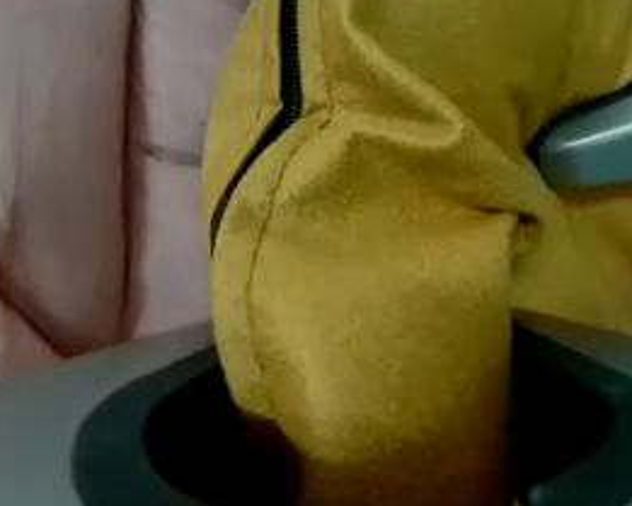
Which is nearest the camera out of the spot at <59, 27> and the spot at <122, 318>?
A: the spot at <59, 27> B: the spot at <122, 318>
A: the spot at <59, 27>

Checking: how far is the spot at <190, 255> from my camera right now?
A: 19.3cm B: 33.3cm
B: 33.3cm

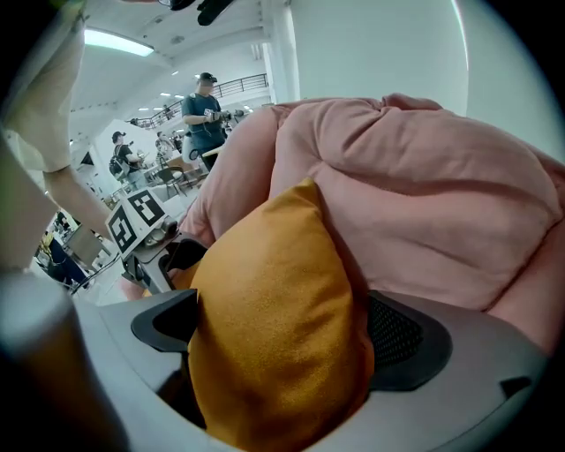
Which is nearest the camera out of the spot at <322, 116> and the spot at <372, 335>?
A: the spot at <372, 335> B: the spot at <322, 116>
A: the spot at <372, 335>

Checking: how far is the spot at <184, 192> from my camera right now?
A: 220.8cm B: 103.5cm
A: 220.8cm

